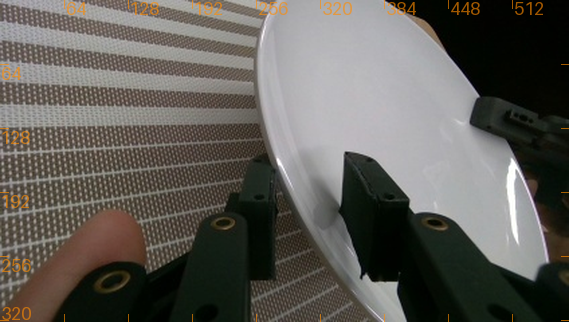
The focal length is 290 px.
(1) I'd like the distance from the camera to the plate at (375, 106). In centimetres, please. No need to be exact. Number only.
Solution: 18
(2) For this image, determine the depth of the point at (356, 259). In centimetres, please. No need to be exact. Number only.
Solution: 10
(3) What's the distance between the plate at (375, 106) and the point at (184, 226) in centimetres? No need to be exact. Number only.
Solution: 13
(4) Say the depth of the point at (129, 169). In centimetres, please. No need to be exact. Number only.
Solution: 14
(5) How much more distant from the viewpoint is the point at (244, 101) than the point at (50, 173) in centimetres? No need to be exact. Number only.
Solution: 8
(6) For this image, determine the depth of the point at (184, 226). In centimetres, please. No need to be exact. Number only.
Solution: 14
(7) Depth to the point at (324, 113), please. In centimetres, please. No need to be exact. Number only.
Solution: 14
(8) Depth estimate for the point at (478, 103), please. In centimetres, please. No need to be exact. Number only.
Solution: 21
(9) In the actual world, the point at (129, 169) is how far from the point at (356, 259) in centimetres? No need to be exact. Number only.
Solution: 11
